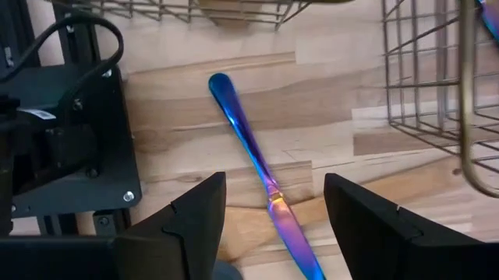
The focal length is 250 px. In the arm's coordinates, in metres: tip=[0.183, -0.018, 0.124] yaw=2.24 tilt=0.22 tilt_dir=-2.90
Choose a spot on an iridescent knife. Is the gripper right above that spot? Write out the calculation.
Iridescent knife: at (290, 225)
Going straight down, the gripper lands at: (250, 142)
Offset right in the image ≈ 0.040 m
Offset up in the image ≈ -0.084 m
Image right, in the arm's axes = (cos(yaw), sin(yaw)) = (cos(2.24), sin(2.24)) = (-0.620, 0.784)
Image up, in the arm's axes = (-sin(yaw), cos(yaw)) = (-0.784, -0.620)
Move = offset right × image right + offset up × image up = 0.040 × (-0.620, 0.784) + (-0.084) × (-0.784, -0.620) = (0.041, 0.083) m
Goal = tip + move = (0.183, -0.018) + (0.041, 0.083) = (0.224, 0.065) m
Length of the move = √(0.041² + 0.083²) = 0.093 m
Lined up (within 0.02 m)? 0.093 ≥ 0.02, so no
